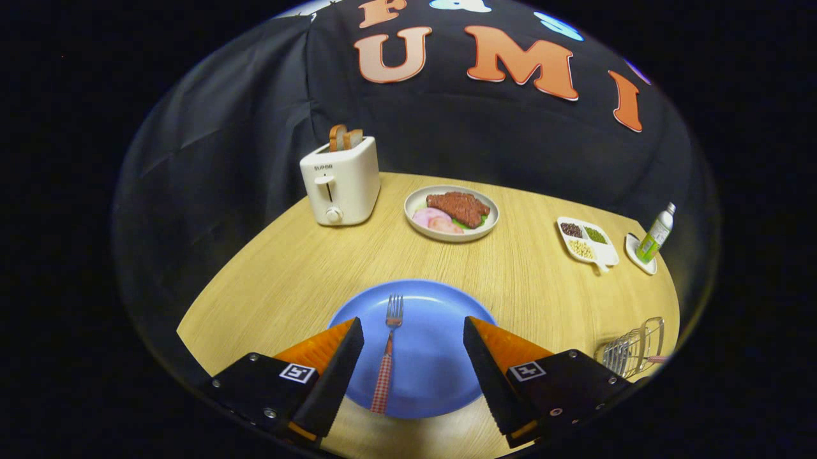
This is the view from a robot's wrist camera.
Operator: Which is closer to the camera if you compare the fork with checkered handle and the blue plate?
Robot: The blue plate
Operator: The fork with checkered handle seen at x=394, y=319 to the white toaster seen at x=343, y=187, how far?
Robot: Roughly 10.6 inches
